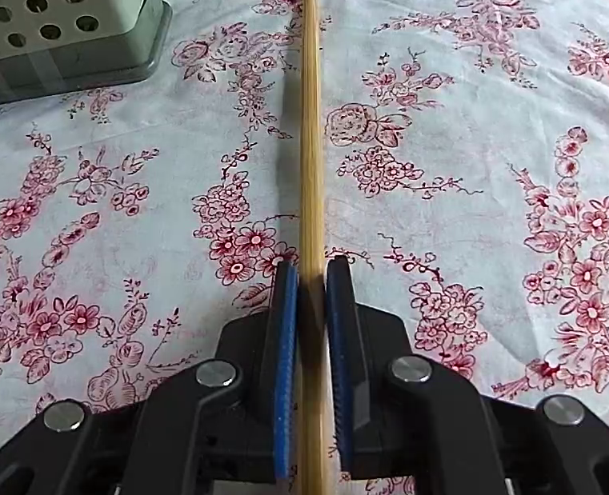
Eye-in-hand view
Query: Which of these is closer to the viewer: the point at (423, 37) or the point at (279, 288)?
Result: the point at (279, 288)
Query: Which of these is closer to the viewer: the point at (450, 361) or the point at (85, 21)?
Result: the point at (450, 361)
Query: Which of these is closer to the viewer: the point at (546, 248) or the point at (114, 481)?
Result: the point at (114, 481)
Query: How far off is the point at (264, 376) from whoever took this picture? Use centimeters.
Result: approximately 8.6 centimetres
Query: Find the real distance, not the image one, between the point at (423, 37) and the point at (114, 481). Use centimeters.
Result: approximately 18.9 centimetres
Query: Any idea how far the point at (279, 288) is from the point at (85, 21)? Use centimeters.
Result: approximately 13.9 centimetres
